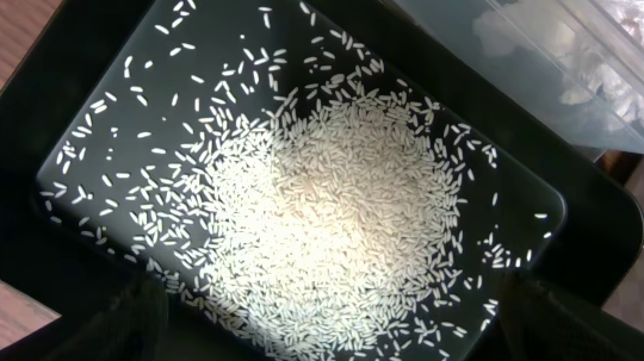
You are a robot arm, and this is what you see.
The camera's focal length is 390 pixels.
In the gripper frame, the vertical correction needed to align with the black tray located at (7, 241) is 1.6 inches down.
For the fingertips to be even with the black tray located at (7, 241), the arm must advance 2.6 inches.
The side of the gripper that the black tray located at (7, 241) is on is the left.
